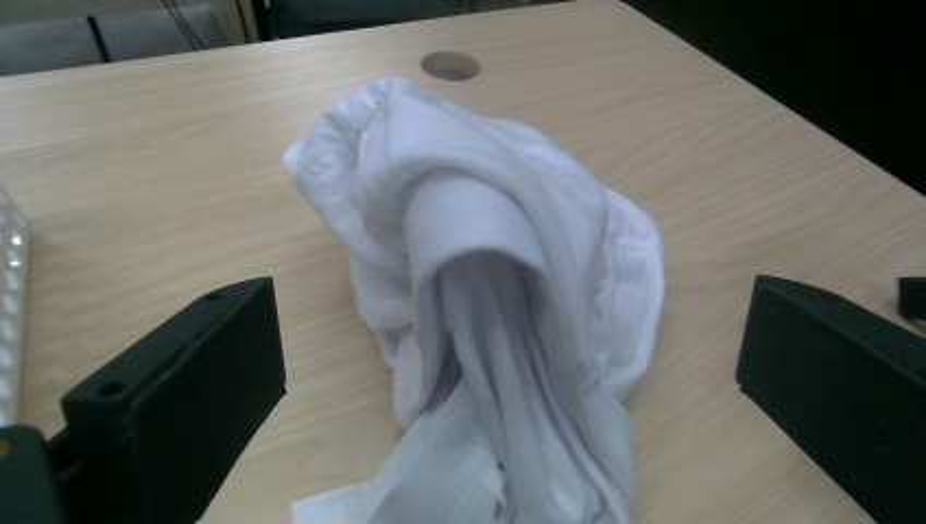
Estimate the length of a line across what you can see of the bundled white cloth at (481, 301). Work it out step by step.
Real size ≈ 13.7 cm
Edge pixels: (359, 301), (660, 301)
Apparent size = 660 - 359 = 301 px
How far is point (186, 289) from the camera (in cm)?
23.6
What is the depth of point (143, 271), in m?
0.24
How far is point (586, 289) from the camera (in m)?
0.14
